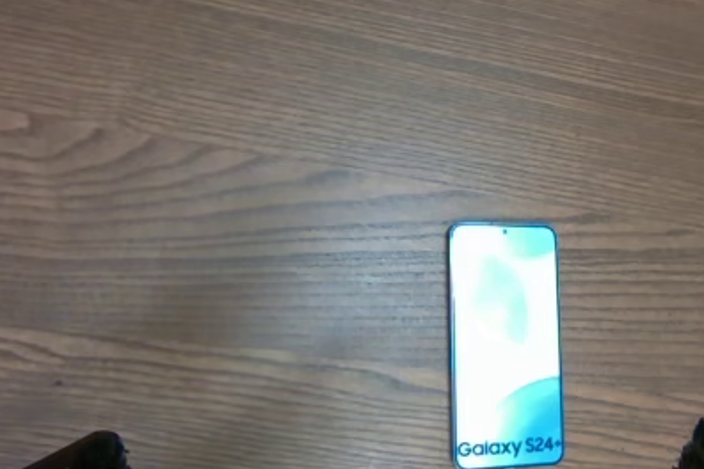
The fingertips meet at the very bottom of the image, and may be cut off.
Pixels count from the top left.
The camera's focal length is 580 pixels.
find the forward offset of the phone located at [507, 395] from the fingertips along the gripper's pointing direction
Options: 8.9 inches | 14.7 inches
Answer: 8.9 inches
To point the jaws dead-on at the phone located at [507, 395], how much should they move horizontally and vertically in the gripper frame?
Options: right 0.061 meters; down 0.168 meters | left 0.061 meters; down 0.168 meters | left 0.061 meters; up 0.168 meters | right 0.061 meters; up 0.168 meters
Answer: right 0.061 meters; down 0.168 meters
